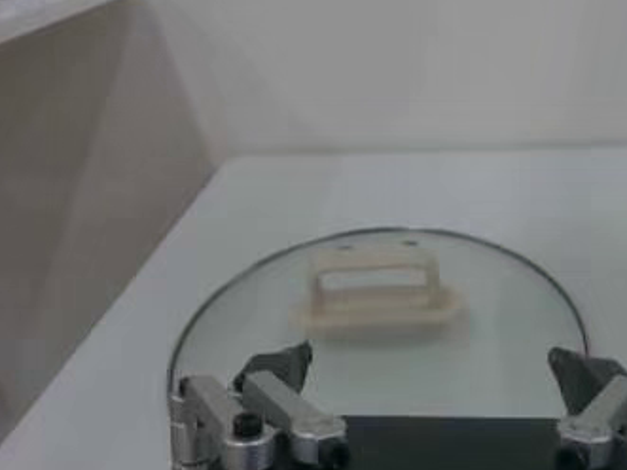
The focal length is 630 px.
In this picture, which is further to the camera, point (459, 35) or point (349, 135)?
point (349, 135)

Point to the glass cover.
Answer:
[372,321]

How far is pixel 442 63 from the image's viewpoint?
25.32 inches

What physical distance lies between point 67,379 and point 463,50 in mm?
467

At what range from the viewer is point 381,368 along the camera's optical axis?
40.8 centimetres

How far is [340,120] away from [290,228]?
180mm

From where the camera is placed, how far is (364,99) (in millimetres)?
682

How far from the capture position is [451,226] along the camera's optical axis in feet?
1.788

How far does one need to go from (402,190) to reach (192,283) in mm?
219

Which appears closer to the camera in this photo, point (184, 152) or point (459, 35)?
point (459, 35)

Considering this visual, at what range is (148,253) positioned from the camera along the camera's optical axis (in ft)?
2.790

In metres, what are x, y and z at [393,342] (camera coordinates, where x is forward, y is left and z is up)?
(0.427, -0.055, -0.073)

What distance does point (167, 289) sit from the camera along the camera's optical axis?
525mm

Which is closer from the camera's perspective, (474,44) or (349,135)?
(474,44)

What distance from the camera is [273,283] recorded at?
0.505 metres

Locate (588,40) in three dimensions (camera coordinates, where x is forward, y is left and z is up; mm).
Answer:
(596, -281, 199)

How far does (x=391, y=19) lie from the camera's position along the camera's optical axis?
63.2cm

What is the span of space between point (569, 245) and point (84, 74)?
21.99 inches
